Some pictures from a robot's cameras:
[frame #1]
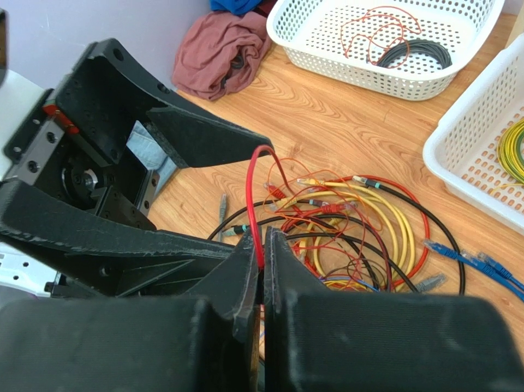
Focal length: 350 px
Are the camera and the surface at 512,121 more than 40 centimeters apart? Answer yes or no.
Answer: yes
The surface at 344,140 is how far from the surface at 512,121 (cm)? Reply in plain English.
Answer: A string stretched from the surface at 512,121 to the surface at 344,140 would measure 24.6 centimeters.
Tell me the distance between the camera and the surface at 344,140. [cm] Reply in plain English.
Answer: The distance from the camera to the surface at 344,140 is 59.2 centimeters.
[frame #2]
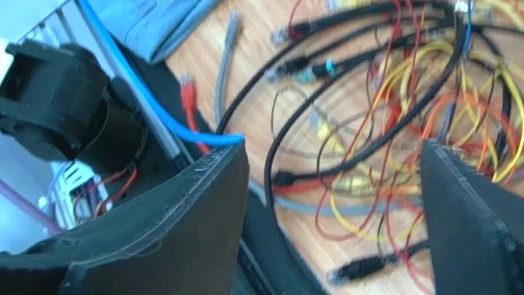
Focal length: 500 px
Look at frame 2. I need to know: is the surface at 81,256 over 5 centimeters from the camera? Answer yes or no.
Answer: yes
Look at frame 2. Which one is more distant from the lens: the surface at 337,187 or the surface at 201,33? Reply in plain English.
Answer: Checking the surface at 337,187 against the surface at 201,33, the farther from the camera turns out to be the surface at 201,33.
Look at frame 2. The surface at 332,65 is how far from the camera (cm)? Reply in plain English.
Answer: Looking through the camera, the surface at 332,65 is about 45.1 centimeters away.
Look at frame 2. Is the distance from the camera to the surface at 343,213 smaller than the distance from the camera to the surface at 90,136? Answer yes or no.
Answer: yes
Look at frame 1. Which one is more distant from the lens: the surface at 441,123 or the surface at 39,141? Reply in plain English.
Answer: Given the surface at 441,123 and the surface at 39,141, the farther one from the lens is the surface at 441,123.
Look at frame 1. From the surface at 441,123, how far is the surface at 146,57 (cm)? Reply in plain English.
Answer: The distance of the surface at 441,123 from the surface at 146,57 is about 58.5 centimeters.
